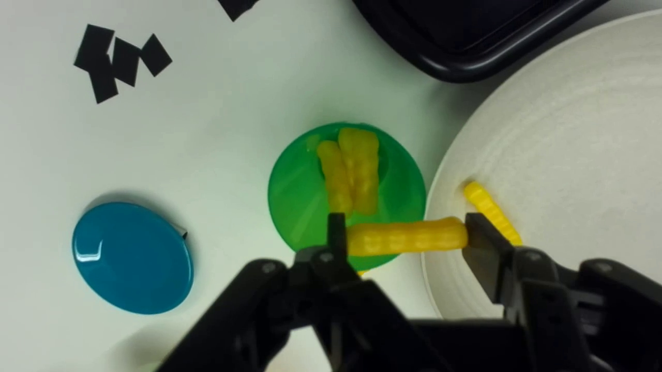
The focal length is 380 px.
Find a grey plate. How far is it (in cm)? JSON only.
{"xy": [569, 155], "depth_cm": 24.2}
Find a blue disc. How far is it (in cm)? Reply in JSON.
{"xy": [132, 258], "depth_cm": 29.9}
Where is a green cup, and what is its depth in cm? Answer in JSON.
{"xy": [295, 206], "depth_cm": 21.9}
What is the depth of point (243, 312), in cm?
9.7
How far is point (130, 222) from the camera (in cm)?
28.7
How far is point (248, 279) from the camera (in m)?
0.11
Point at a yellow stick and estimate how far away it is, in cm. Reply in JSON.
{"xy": [414, 238], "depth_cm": 14.9}
